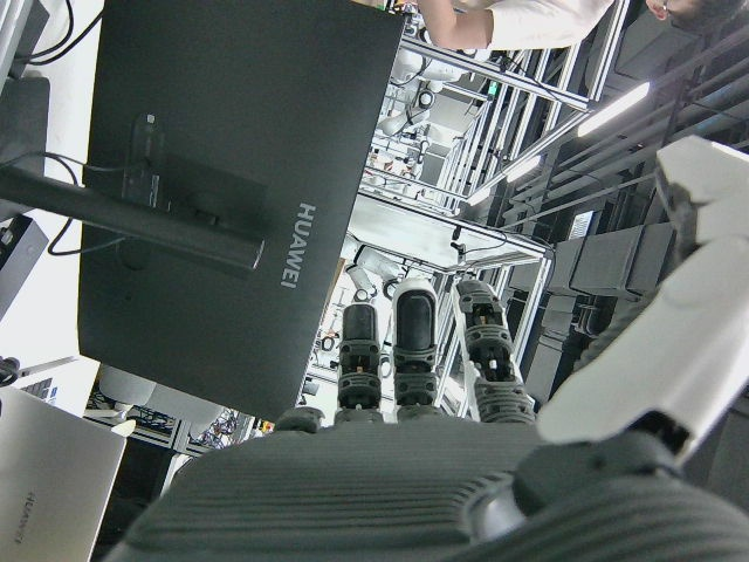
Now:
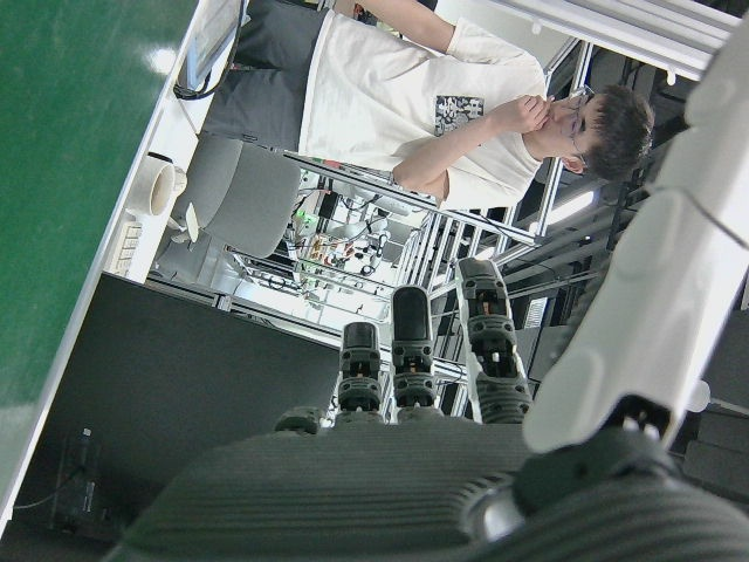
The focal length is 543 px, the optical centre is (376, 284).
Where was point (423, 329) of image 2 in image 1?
moved
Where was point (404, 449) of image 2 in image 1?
on the gripper
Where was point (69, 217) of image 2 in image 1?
out of view
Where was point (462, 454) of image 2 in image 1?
on the gripper
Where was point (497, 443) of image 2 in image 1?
on the gripper
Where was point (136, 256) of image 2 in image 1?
hidden
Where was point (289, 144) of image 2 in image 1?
out of view
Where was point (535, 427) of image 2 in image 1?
on the gripper
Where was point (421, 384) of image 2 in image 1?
moved
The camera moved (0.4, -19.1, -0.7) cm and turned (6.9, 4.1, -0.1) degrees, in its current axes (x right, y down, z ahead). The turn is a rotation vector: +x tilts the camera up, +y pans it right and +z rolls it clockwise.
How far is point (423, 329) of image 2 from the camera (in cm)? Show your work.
In image 1: it moved, so can't triangulate
Estimated depth: about 23.2 cm
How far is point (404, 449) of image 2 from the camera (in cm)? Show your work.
In image 1: it moves with the camera, so can't triangulate
Estimated depth: about 8.8 cm
